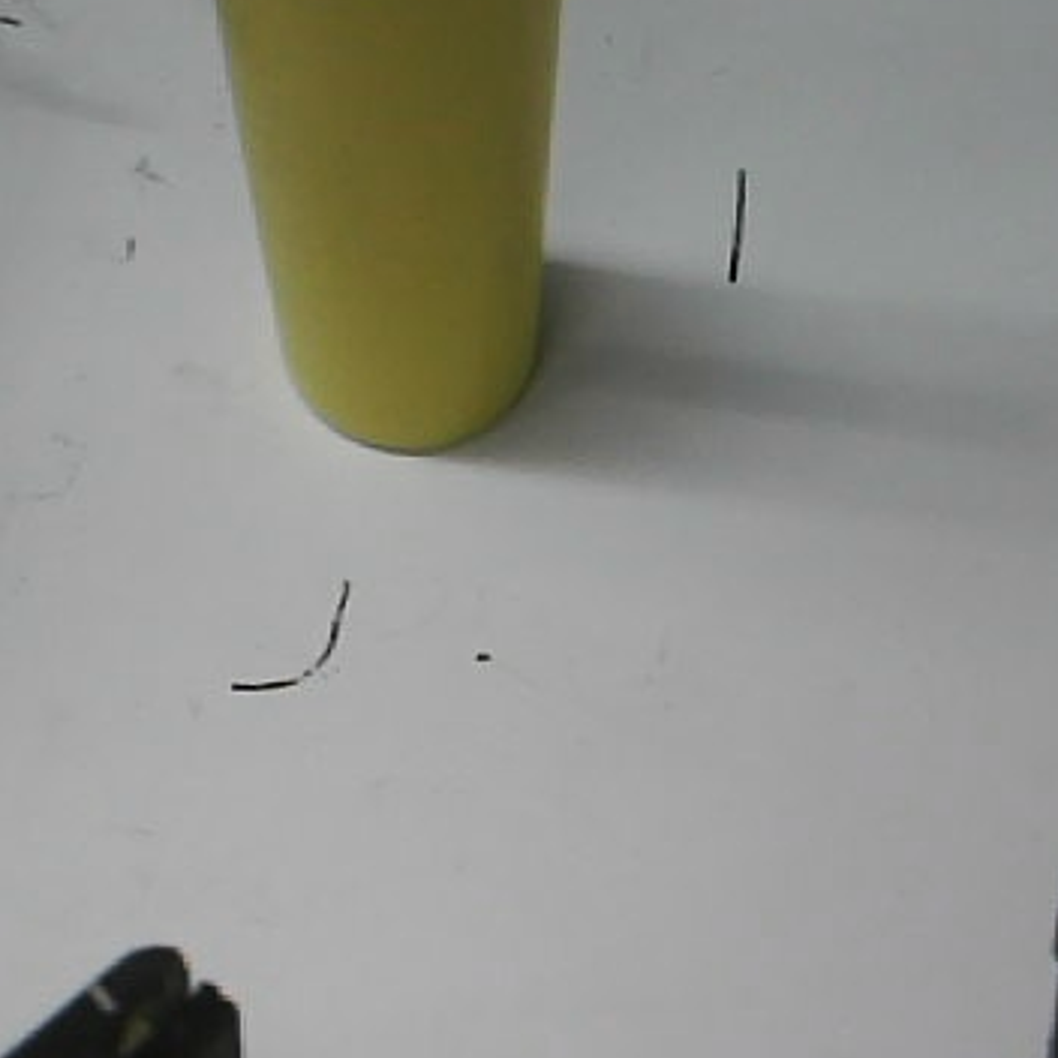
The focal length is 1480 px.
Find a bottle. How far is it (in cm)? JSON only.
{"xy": [392, 73], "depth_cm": 25.4}
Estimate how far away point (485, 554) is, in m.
0.355
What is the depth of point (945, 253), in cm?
40.5
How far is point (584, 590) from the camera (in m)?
0.353
